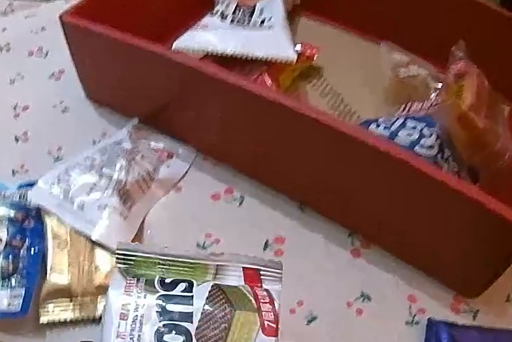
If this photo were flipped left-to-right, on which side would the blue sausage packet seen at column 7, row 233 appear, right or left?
right
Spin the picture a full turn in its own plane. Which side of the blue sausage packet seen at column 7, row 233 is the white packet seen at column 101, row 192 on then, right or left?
right
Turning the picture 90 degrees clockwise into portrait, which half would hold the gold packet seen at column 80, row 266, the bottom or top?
top
